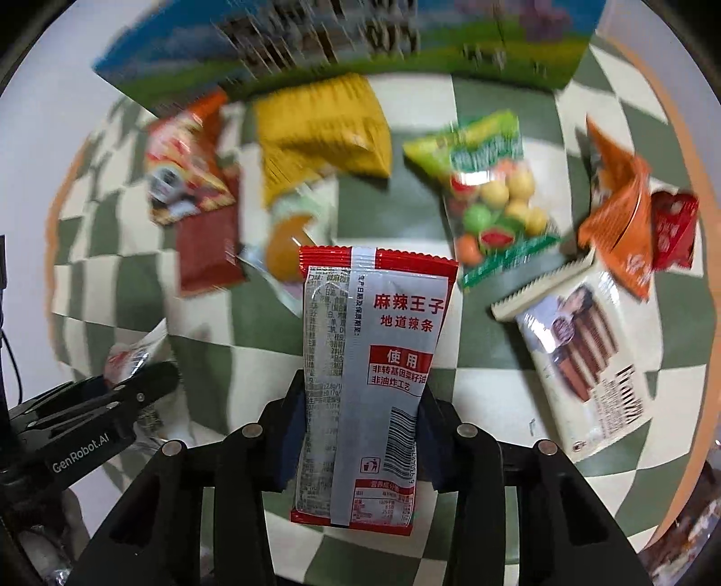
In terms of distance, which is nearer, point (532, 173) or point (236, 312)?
point (532, 173)

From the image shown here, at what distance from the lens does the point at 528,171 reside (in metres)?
0.14

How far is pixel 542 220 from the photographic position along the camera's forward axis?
5.37 inches

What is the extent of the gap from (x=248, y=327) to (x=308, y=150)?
0.411 ft

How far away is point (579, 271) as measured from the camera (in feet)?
0.41

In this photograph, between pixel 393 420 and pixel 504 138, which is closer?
pixel 393 420

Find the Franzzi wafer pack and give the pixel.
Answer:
(581,355)

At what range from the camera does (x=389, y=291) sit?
84 mm

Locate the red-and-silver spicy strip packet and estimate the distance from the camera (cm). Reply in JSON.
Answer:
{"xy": [373, 374], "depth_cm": 9.1}

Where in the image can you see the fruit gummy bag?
(490,198)

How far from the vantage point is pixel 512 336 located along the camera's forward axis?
0.15 meters

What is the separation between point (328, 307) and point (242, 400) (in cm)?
14.1

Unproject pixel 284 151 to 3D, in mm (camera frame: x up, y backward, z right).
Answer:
(101, -160, -49)

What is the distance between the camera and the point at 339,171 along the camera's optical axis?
163 mm

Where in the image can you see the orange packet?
[621, 216]

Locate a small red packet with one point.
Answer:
(673, 230)

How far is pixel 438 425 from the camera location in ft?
0.26

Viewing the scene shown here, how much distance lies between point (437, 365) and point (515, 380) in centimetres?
5.1

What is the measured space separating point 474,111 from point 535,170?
0.06 metres

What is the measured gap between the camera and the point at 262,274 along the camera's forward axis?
17.9 centimetres

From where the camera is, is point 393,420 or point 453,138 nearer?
point 393,420

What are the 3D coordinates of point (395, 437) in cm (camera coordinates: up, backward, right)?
(-5.0, -9.7, 1.4)
